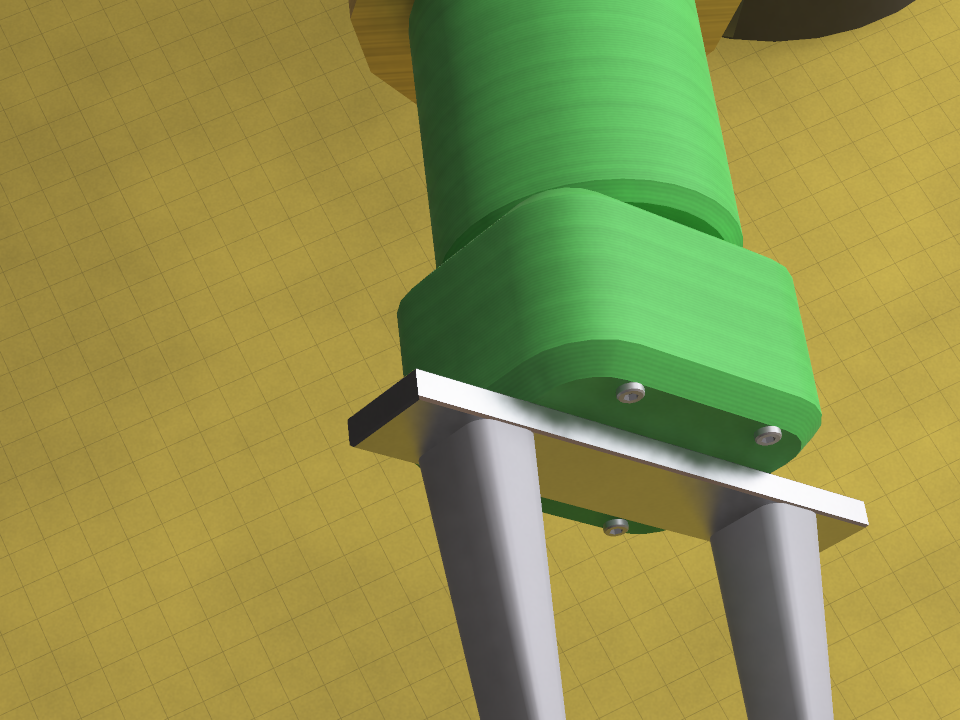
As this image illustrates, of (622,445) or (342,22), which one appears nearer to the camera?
(622,445)

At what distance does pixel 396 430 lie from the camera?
36.2 centimetres

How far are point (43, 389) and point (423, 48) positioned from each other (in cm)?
17.0

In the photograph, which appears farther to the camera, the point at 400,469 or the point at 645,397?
the point at 400,469

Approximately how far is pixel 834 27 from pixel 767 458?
22.4cm

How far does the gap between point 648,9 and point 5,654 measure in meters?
0.226

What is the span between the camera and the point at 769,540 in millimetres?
400

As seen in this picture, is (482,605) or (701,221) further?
(701,221)

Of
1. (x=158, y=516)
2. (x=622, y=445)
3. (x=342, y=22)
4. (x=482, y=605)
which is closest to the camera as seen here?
(x=482, y=605)

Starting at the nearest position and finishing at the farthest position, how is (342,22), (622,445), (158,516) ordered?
(622,445) < (158,516) < (342,22)

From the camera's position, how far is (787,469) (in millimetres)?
543

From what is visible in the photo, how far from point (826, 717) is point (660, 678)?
0.442 ft

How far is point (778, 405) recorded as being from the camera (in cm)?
38.8

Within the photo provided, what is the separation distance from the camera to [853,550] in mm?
534

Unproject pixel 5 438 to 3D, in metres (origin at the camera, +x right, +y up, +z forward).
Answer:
(-0.120, -0.020, 0.541)

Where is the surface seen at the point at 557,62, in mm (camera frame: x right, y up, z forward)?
(15, 56, 403)

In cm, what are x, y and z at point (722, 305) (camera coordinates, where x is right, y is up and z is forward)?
(4.4, 1.0, 38.8)

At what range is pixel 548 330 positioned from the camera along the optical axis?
14.44 inches

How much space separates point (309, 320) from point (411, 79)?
0.110 m

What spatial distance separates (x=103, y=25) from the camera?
0.594 metres

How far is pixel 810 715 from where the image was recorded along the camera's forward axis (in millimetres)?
383

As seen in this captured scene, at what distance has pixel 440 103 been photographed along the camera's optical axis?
16.42 inches

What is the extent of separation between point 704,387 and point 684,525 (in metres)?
0.040
